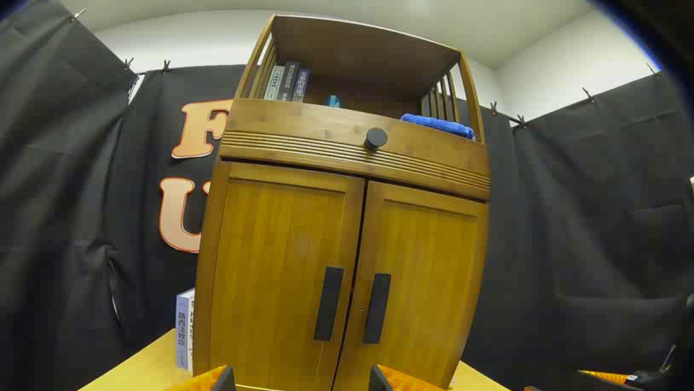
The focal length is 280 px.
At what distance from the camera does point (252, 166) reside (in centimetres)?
46.1

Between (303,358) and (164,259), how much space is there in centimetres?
80.2

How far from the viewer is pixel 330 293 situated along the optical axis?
0.408 m

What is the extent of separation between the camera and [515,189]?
1.149 metres

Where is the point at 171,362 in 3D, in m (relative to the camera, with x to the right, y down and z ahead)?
(-0.488, 0.527, 0.515)

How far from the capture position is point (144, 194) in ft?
2.963

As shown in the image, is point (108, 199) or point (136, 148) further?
point (136, 148)

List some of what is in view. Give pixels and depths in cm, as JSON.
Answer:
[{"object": "wooden double-door shoe cabinet", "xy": [350, 266], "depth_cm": 45.7}, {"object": "box", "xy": [183, 331], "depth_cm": 53.7}, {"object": "round dark knob", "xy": [375, 139], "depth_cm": 47.9}, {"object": "blue cloth", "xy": [440, 126], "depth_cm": 58.8}]

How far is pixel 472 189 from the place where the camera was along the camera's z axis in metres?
0.534

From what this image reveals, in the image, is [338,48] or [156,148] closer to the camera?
[338,48]

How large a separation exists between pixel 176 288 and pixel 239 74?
1111 mm

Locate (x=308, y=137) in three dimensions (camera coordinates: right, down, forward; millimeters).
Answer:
(-69, -125, 497)

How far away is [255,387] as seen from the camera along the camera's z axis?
1.237ft

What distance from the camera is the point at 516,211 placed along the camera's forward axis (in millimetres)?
1122

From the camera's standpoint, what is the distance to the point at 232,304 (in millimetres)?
403

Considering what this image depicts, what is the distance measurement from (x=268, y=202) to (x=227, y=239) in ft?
0.335

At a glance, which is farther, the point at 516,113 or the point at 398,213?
the point at 516,113

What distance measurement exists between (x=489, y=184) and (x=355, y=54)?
0.617 meters
